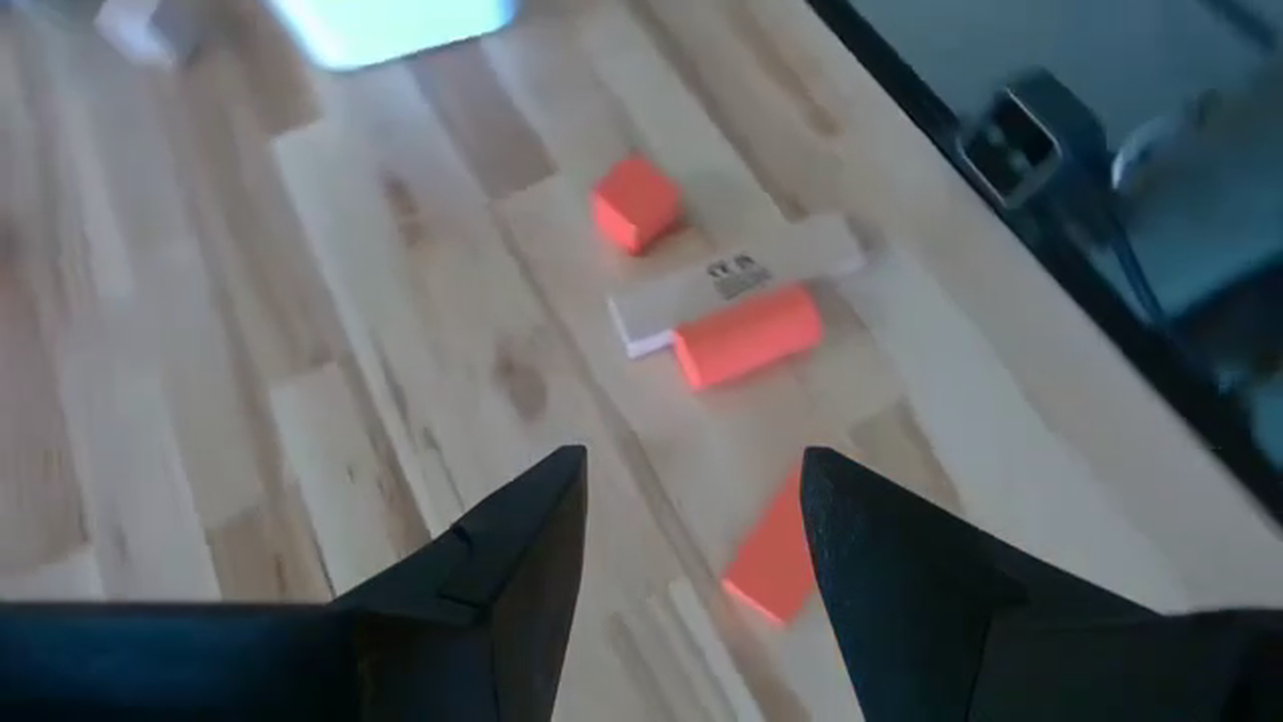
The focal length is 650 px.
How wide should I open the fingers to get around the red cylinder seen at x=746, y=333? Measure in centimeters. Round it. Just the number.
3
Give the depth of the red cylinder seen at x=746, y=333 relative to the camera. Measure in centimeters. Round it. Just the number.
28
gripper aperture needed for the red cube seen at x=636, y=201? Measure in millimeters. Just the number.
38
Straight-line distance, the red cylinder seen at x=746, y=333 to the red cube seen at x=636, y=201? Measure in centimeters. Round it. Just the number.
8
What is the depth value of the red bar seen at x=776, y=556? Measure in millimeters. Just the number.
258
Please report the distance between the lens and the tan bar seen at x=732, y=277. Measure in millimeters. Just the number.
302
